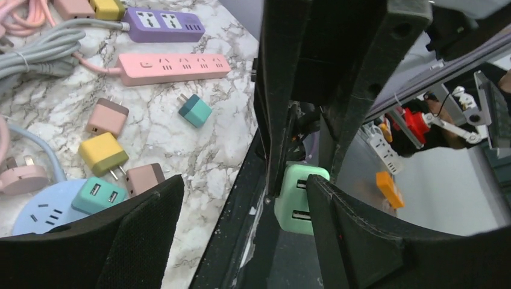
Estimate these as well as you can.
- the teal plug @ (196, 111) L/R of the jaws: left
- the teal plug @ (196, 111) depth: 0.45 m
- the round blue power strip left-right offset from the jaws: 0.21 m left
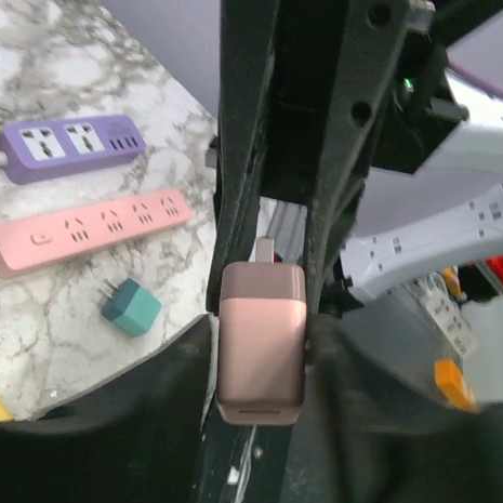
- the long pink power strip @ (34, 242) L/R of the jaws: left
- the long pink power strip depth: 0.41 m
